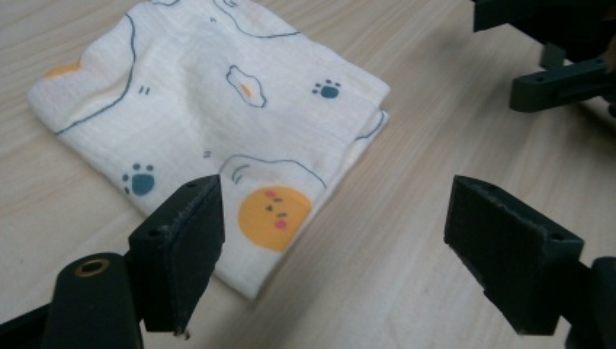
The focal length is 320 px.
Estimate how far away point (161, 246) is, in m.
0.064
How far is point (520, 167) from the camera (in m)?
0.218
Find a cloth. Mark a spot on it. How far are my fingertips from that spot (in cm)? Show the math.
Where the fingertips would meet: at (335, 195), depth ~ 11.4 cm
Cloth: at (204, 93), depth ~ 16.7 cm
Ahead = object depth - fingertip depth = 16.7 - 11.4 = 5.3 cm
Right of the fingertips ~ -6.5 cm
Down from the fingertips ~ -5.0 cm
Total distance = sqrt(ahead**2 + right**2 + down**2) = sqrt(5.3**2 + (-6.5)**2 + (-5.0)**2) = 9.8 cm
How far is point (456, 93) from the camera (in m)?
0.243
